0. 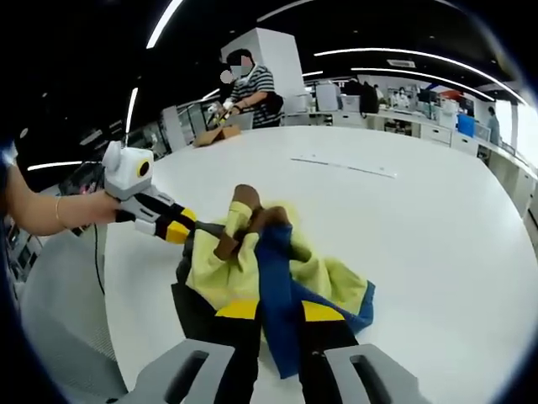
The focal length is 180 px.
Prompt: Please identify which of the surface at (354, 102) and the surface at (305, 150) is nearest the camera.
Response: the surface at (305, 150)

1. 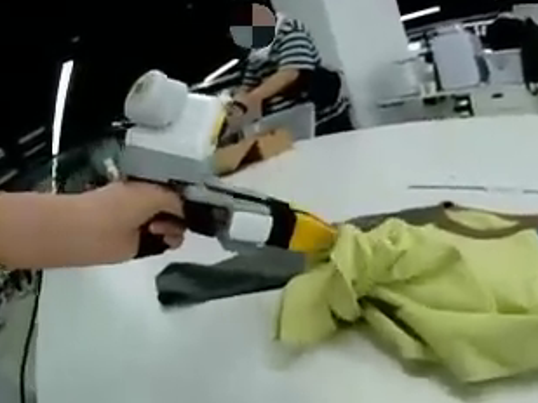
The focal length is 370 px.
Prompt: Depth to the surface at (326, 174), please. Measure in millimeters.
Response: around 775 millimetres

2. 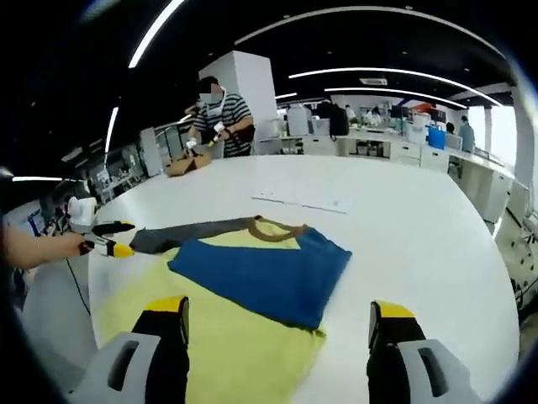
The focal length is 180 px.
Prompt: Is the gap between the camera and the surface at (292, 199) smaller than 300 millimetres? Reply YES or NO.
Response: NO

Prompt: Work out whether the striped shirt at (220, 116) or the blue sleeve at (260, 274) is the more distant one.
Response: the striped shirt

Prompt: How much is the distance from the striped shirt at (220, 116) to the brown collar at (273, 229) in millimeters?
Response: around 1341 millimetres

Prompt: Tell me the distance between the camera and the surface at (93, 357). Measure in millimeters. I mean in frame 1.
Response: around 380 millimetres

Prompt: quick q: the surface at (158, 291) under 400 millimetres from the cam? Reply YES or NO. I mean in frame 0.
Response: YES

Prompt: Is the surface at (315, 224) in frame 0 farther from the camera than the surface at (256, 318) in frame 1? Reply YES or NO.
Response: NO

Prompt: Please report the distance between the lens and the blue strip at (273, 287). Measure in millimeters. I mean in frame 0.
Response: around 128 millimetres

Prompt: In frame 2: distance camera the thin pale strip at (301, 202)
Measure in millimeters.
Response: around 478 millimetres

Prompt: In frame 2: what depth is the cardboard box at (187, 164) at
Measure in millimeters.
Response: around 1149 millimetres

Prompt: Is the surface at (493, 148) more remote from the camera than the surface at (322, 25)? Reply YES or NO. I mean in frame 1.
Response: NO

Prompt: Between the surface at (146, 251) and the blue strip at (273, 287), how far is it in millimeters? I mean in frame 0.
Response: around 283 millimetres

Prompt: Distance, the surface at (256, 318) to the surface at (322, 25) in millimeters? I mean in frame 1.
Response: around 2939 millimetres

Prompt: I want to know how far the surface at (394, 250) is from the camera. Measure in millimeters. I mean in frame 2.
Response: around 261 millimetres

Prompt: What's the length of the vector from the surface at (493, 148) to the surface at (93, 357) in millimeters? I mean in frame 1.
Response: around 705 millimetres

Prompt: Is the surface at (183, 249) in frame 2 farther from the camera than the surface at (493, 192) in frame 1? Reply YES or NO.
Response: NO

